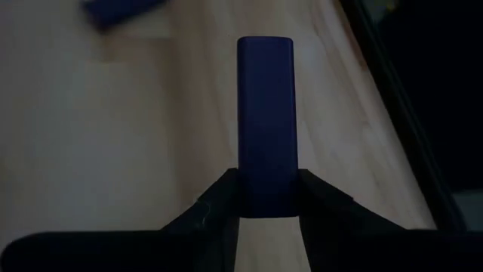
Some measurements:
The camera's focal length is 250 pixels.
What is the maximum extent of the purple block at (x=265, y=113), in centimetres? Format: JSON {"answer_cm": 7.4}
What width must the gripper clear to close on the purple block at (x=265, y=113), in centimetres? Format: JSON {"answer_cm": 2.3}
